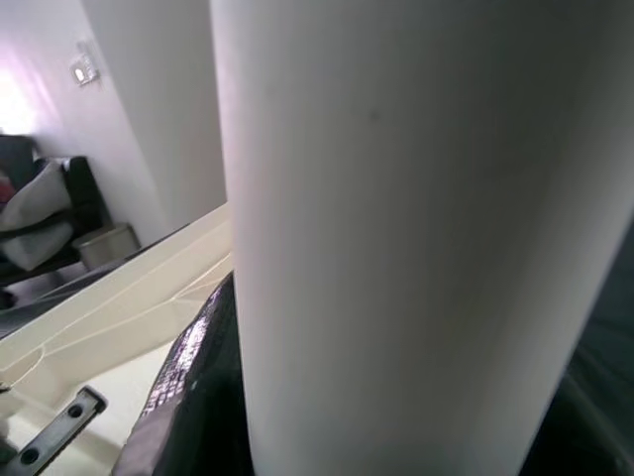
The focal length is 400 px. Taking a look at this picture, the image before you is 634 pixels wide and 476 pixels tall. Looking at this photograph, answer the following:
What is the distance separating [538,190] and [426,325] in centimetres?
2.1

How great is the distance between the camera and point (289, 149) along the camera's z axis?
0.049 metres

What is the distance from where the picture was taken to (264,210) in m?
0.053

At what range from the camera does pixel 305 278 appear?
0.053m

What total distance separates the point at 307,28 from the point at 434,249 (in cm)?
2.9

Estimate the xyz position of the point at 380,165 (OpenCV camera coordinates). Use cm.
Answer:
(0.7, -0.8, 4.5)

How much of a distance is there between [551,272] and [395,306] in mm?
20

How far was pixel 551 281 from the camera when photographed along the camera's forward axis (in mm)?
52

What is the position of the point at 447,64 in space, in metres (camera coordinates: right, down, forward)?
(0.014, -0.017, 0.042)

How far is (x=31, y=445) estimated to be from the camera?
17.3 cm

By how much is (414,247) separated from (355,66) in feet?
0.071

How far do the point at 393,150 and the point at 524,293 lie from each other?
26 millimetres

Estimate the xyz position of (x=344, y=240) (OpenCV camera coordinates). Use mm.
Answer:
(3, 1, 50)

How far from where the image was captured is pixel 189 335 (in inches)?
2.55

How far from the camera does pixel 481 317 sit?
0.171 ft

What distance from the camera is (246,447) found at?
0.062 meters

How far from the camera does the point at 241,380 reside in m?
0.062
